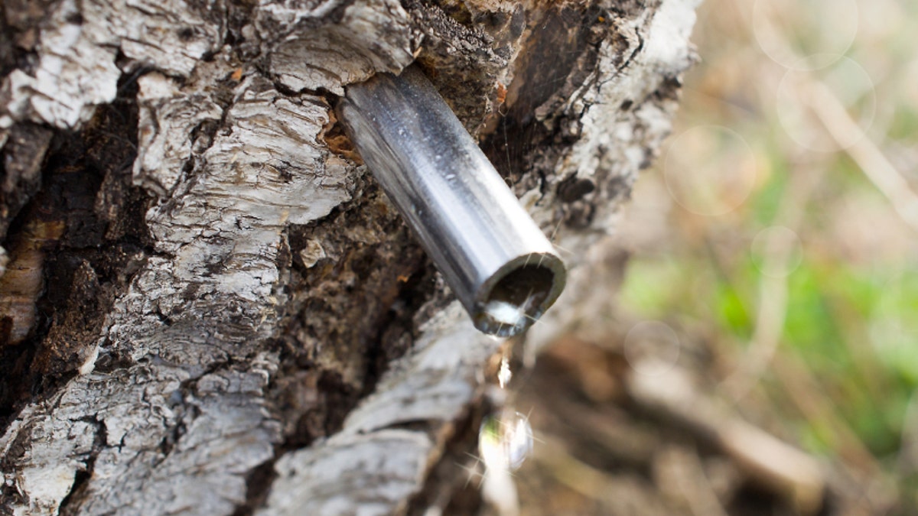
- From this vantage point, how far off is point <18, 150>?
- Estimated at 3.8 inches.
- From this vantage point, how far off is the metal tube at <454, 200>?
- Estimated at 3.6 inches.
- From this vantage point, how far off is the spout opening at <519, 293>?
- Estimated at 3.8 inches.
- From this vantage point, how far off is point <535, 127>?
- Estimated at 4.9 inches.
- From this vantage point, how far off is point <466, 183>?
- Estimated at 3.7 inches.
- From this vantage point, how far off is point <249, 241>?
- Estimated at 4.5 inches.
